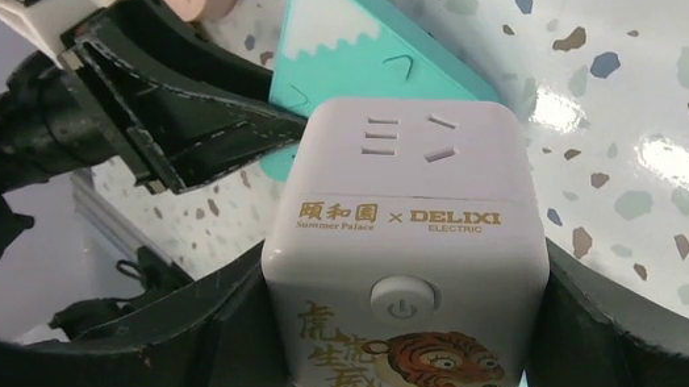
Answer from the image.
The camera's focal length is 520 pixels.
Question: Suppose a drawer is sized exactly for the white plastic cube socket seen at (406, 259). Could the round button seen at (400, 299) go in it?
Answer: Yes

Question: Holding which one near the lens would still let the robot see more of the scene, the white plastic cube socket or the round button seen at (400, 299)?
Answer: The round button

